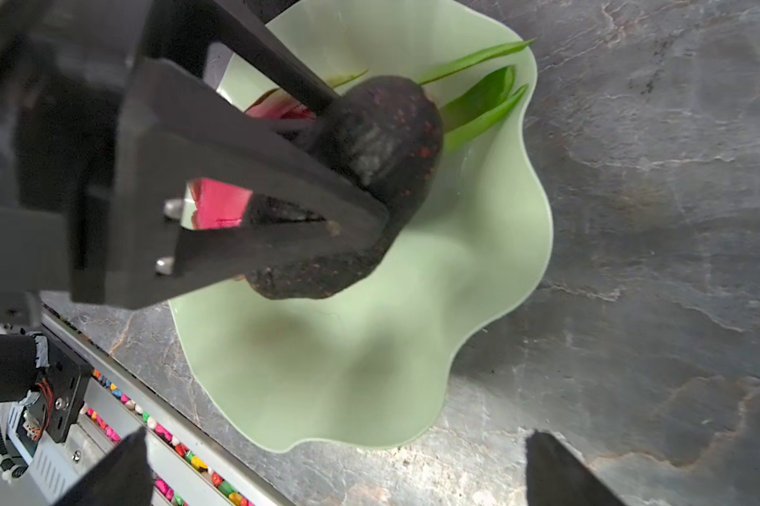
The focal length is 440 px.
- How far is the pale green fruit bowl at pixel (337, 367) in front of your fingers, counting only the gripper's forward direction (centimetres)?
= 10.6
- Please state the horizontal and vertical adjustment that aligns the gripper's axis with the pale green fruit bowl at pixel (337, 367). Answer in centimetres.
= 0.3 right; 8.3 down
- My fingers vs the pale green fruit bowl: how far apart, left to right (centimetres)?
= 0.3 right
